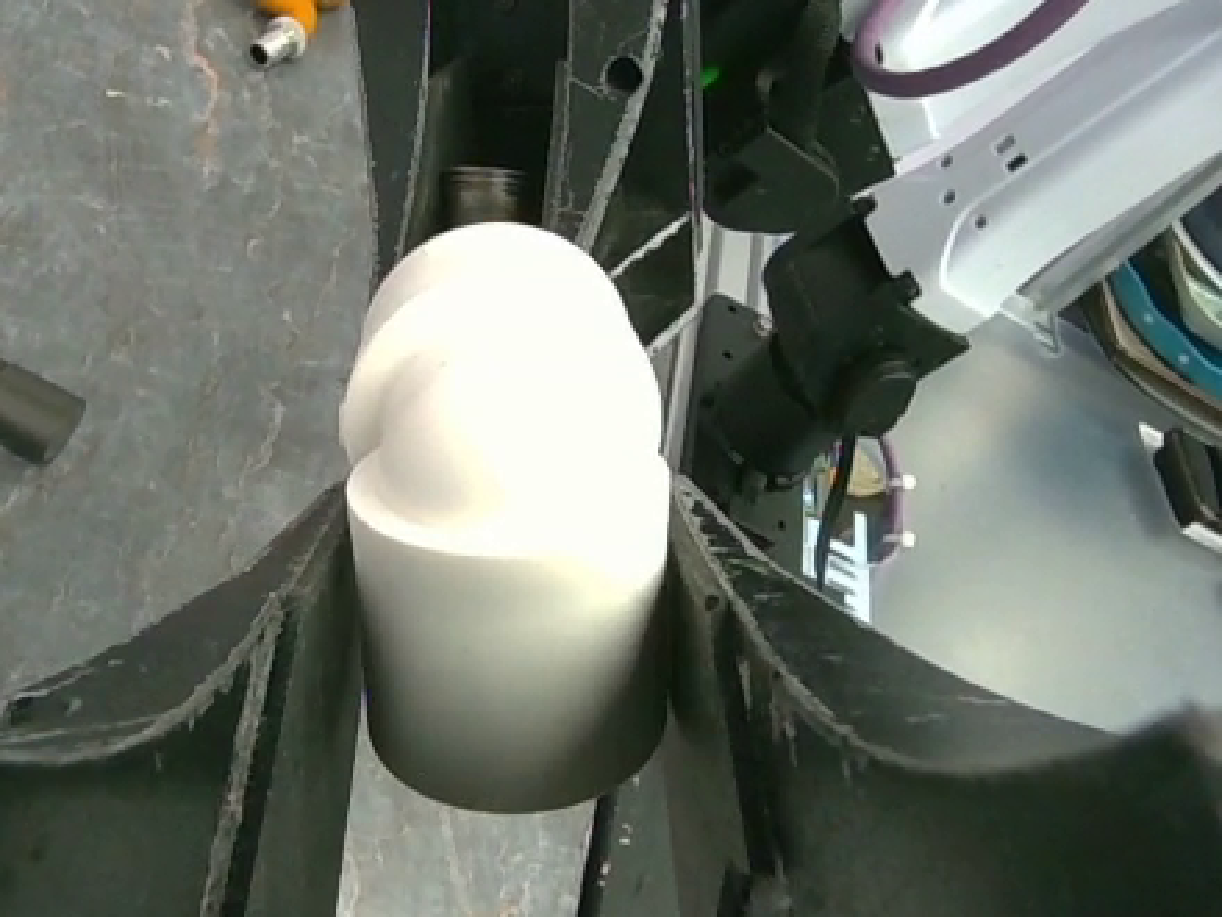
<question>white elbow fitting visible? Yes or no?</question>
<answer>yes</answer>
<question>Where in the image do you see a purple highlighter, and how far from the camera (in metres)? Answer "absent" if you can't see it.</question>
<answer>absent</answer>
